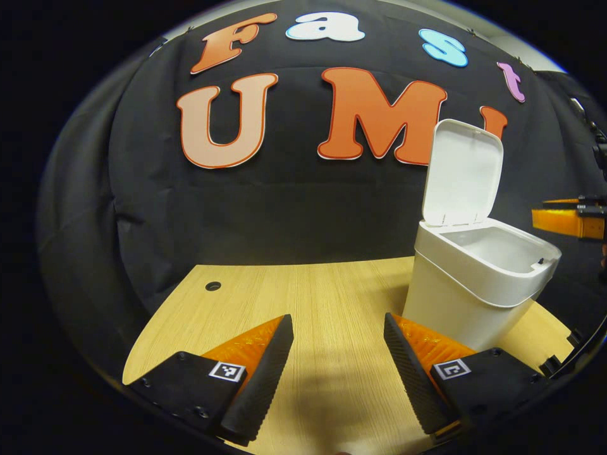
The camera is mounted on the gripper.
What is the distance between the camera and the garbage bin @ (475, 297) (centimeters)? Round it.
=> 15 centimeters
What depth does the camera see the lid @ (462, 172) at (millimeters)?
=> 245 millimeters
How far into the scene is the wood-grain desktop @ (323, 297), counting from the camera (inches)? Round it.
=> 20 inches
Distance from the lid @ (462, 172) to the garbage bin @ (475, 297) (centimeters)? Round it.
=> 23 centimeters
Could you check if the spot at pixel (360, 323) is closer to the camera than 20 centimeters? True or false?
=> false
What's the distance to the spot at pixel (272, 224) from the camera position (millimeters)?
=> 588 millimeters
